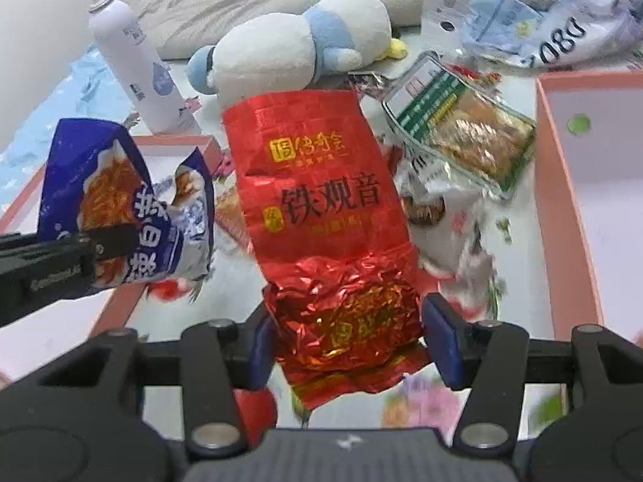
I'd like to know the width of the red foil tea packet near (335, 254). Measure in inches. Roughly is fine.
~2 in
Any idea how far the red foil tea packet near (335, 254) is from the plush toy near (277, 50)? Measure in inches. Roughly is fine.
~16 in
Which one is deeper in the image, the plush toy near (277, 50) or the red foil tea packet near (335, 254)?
The plush toy
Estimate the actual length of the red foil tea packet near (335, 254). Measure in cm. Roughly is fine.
~9 cm
